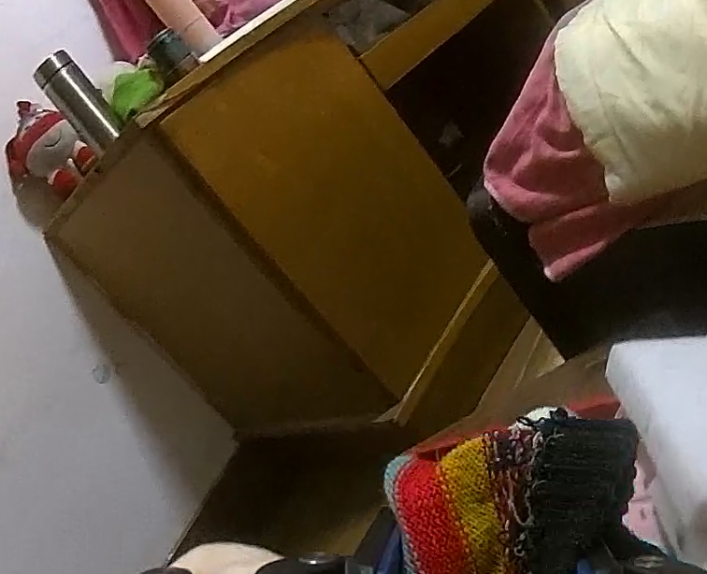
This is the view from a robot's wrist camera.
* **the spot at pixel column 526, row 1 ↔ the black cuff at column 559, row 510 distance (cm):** 152.7
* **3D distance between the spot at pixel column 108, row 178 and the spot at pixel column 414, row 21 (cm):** 55.1
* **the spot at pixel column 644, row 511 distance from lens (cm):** 26.8
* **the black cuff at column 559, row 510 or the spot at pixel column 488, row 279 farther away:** spot at pixel column 488, row 279
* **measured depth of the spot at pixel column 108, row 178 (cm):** 90.9
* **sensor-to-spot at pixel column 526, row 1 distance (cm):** 143.4
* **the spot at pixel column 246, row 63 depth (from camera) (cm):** 88.8
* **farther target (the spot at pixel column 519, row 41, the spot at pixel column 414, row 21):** spot at pixel column 519, row 41
